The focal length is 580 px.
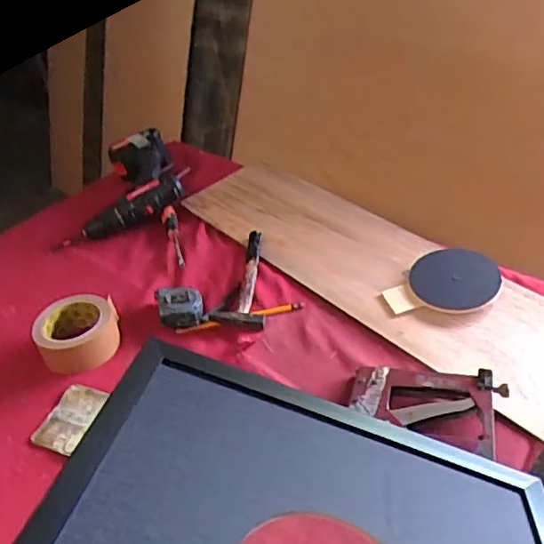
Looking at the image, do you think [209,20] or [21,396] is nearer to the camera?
[21,396]

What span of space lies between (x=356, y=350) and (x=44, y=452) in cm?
39.5

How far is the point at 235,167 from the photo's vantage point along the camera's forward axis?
3.612ft

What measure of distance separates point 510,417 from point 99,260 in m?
0.64

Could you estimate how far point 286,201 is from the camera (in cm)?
102.8

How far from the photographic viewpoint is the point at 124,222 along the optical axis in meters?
0.99

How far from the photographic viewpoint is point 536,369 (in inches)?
27.15

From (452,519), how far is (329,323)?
1.265 ft

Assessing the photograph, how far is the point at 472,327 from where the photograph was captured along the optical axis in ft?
2.45

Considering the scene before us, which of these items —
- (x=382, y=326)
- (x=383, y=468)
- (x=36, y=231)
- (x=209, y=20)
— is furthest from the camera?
(x=209, y=20)

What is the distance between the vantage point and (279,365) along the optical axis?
0.75 m

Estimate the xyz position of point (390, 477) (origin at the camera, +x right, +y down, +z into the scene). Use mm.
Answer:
(88, 153, 427)

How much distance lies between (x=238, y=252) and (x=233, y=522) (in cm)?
57.4

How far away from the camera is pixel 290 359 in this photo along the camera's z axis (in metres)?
0.76

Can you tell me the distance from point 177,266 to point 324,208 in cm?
27.5

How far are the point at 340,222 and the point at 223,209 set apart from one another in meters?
0.21

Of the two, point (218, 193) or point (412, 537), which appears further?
point (218, 193)

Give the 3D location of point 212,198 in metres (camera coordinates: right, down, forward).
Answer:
(-0.108, -0.134, 1.051)

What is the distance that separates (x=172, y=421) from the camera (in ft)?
1.34

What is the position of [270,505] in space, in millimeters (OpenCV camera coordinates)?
(-1, 149, 368)

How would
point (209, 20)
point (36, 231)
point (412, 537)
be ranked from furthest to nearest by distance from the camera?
point (209, 20), point (36, 231), point (412, 537)

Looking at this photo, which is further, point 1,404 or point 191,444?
point 1,404

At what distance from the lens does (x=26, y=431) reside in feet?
2.29
